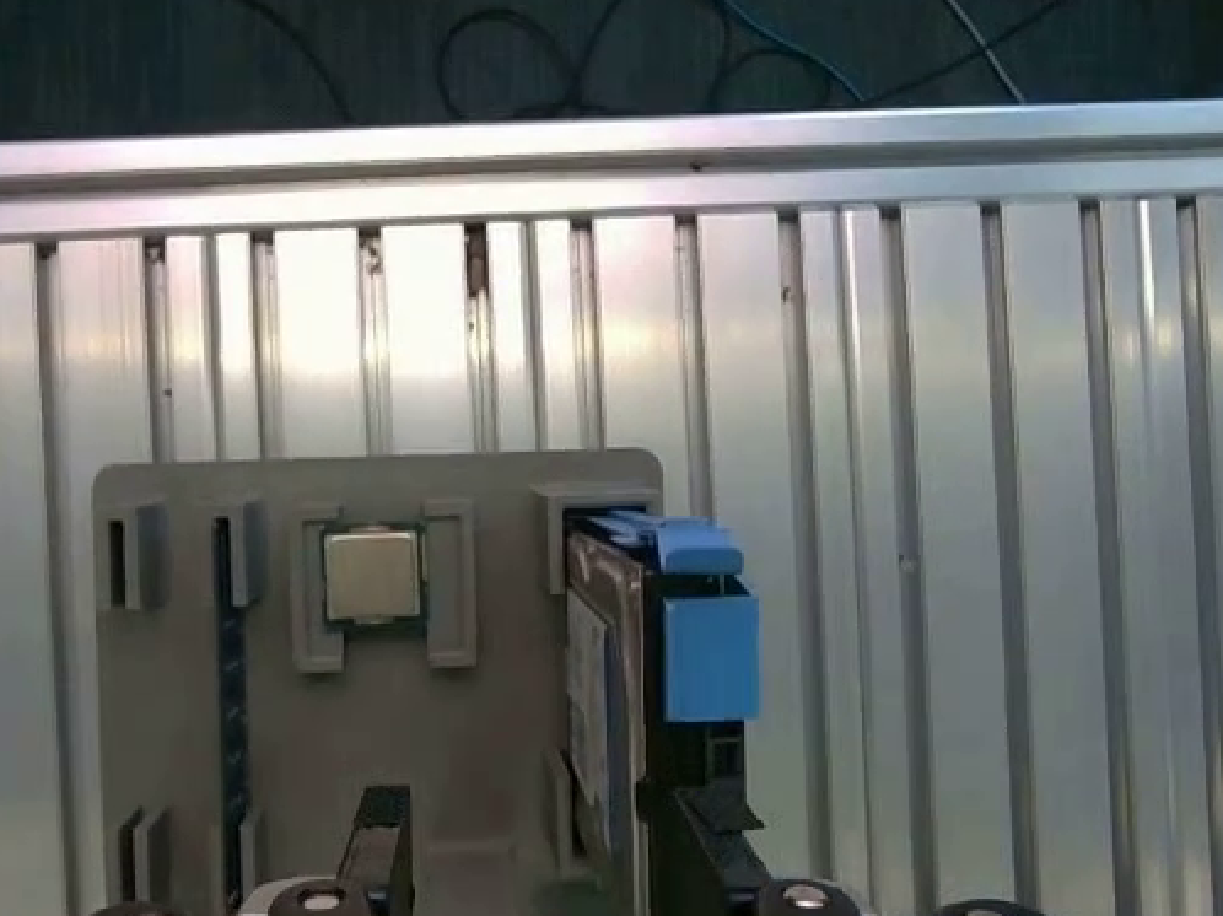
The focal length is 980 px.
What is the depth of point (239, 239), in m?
0.361
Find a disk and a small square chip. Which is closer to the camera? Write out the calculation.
Disk: at (610, 683), depth ≈ 24.8 cm
Small square chip: at (372, 575), depth ≈ 34.1 cm
Depths: 24.8 < 34.1
Closer to the camera: disk
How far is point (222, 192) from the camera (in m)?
0.365
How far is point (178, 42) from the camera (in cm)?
119.1
